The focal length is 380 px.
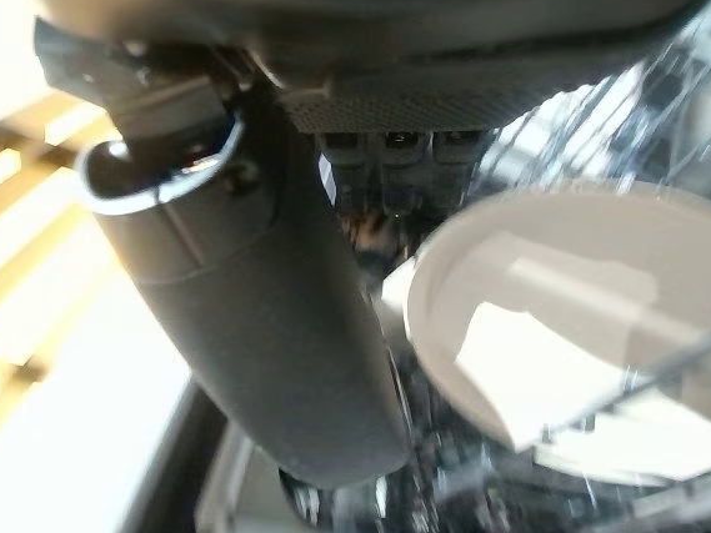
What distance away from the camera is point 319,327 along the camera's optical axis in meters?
0.068

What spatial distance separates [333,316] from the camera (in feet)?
0.228

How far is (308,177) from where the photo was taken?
0.061m

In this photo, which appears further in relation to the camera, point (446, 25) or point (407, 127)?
point (407, 127)

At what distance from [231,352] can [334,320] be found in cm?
1.9

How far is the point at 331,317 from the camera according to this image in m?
0.069

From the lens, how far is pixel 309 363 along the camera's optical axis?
70mm

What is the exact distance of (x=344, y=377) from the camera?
0.076 meters

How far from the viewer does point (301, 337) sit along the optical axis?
0.220ft

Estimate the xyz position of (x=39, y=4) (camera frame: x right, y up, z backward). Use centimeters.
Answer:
(-3.6, 3.0, -4.4)

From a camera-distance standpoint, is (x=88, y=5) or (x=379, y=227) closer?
(x=88, y=5)

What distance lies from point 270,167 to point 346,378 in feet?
0.146

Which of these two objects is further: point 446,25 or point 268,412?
point 268,412

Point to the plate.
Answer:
[574,327]

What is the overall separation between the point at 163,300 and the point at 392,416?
60mm

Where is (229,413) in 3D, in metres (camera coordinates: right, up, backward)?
(-0.027, -0.031, -0.079)

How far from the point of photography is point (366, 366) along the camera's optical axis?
0.263ft

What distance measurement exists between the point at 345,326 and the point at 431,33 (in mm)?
49
